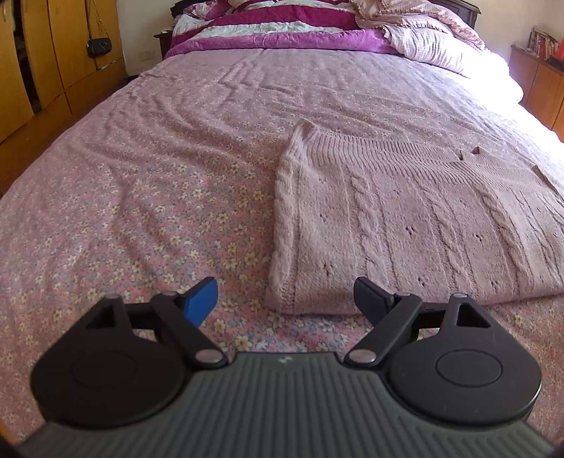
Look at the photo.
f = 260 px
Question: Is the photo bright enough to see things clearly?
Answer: Yes, the scene is well lit, with especially bright light on the right side of the bed.

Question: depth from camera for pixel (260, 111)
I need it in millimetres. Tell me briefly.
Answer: In camera coordinates, pixel (260, 111) has a depth of 419 mm.

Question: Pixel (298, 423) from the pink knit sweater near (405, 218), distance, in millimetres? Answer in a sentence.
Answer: The vector from pixel (298, 423) to the pink knit sweater near (405, 218) has a length of 212 mm.

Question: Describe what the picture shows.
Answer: A black gripper with two jaws is in front of a folded pink cable-knit garment lying on a bed with a floral cover, with pillows or bedding at the far end and wooden furniture on both sides.

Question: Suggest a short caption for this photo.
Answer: Folded pink knit on a bed

